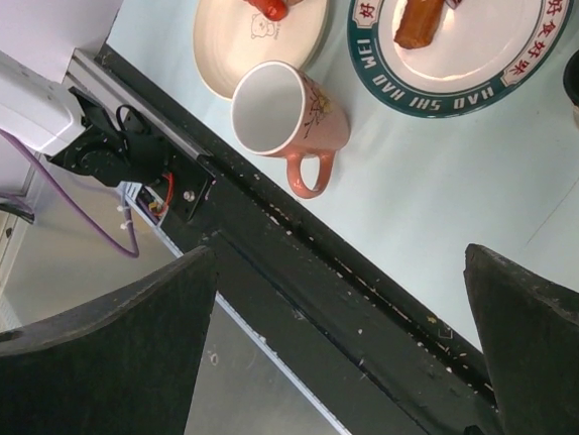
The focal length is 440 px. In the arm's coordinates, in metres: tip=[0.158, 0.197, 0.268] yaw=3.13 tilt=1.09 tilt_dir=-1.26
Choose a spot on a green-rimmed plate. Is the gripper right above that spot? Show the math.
Green-rimmed plate: pixel (443, 79)
Where the gripper would land: (496, 251)
Gap right in the picture ≈ -0.038 m
Gap up in the picture ≈ 0.156 m
Picture right, in the arm's axes = (cos(yaw), sin(yaw)) = (cos(3.13), sin(3.13)) = (-1.000, 0.012)
Picture up, in the arm's axes = (-sin(yaw), cos(yaw)) = (-0.012, -1.000)
Move = gap right × picture right + gap up × picture up = -0.038 × (-1.000, 0.012) + 0.156 × (-0.012, -1.000) = (0.036, -0.156) m
Target = tip + move = (0.158, 0.197) + (0.036, -0.156) = (0.194, 0.041) m
Distance to move = √(0.036² + (-0.156)²) = 0.160 m
Lined up (within 0.02 m)? 0.160 ≥ 0.02, so no
